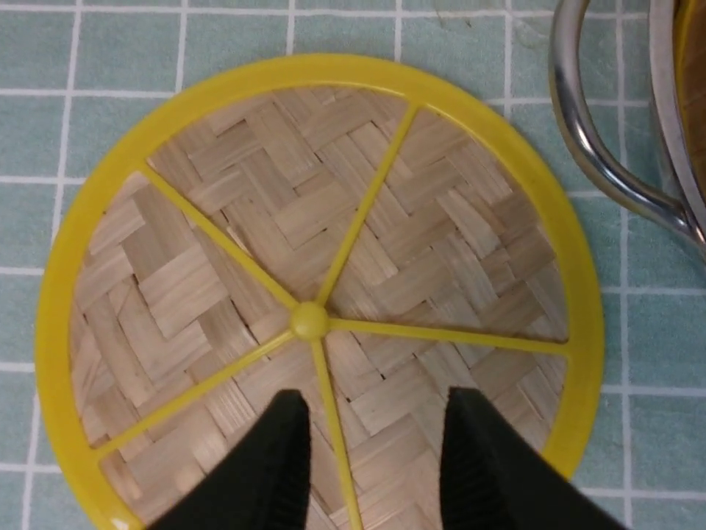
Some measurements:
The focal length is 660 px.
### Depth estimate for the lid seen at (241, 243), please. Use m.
0.258

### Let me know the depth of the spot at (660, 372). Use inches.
10.5

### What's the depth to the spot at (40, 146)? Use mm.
290

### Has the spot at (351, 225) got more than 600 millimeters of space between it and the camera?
no

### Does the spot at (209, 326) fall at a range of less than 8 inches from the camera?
no

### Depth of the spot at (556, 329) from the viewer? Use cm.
25.5

